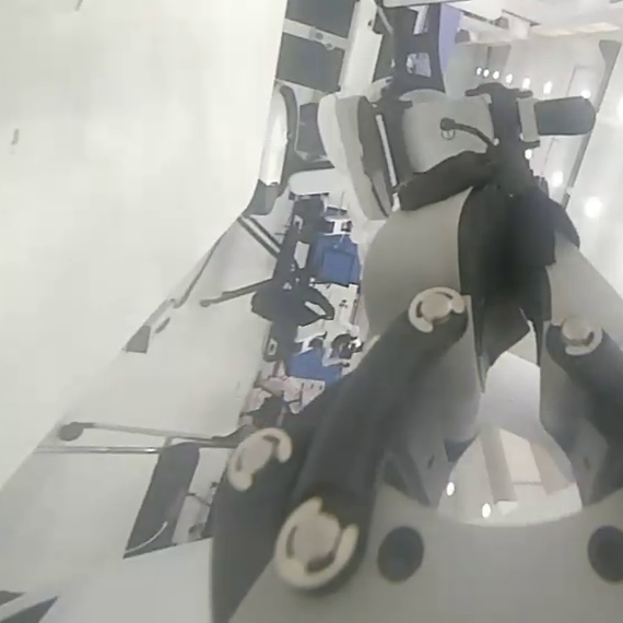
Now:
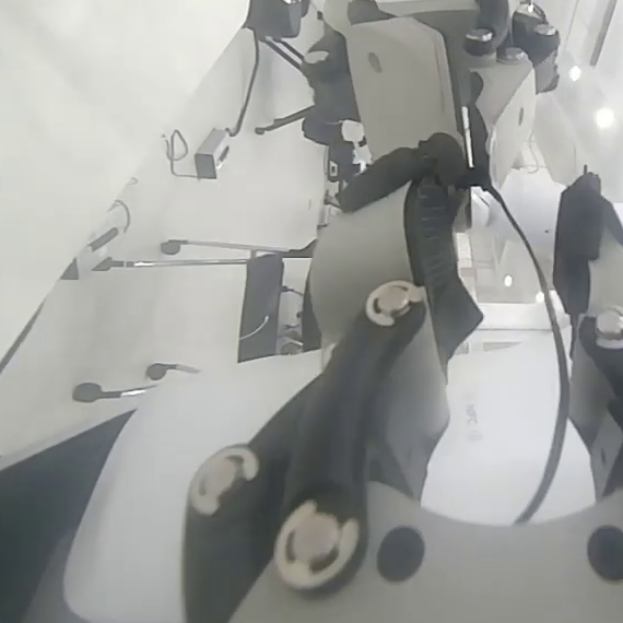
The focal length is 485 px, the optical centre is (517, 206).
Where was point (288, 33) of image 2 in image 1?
[260, 211]
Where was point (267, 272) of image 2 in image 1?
[177, 467]
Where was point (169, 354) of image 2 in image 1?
[25, 575]
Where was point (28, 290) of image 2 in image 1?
[30, 440]
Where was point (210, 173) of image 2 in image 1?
[141, 346]
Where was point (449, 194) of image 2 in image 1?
moved
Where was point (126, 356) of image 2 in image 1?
out of view
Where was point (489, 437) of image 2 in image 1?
out of view
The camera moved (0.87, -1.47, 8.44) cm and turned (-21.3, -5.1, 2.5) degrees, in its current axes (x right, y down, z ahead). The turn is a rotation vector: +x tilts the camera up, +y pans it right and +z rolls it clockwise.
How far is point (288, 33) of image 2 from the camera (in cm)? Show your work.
In image 1: (260, 211)
Lens distortion: small
With the camera's turn undone = (260, 211) rotated by (21.3, 5.1, -2.5) degrees = (296, 38)
Parallax in x = 296 - 288 = 8 px, too small to triangulate
Depth: about 233.7 cm
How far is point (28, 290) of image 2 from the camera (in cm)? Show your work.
In image 1: (30, 440)
Lens distortion: small
With the camera's turn undone = (30, 440) rotated by (21.3, 5.1, -2.5) degrees = (156, 251)
Parallax in x = 156 - 28 = 128 px
Pixels from centre = 156 - 517 = -361 px
Depth = (focal length * move right - pixels from centre * move ahead) / parallax = (485 * 0.87 - (-361) * 8.44) / 128 = (421.95 - (-3046.84)) / 128 = 3468.79 / 128 = 27.1 cm
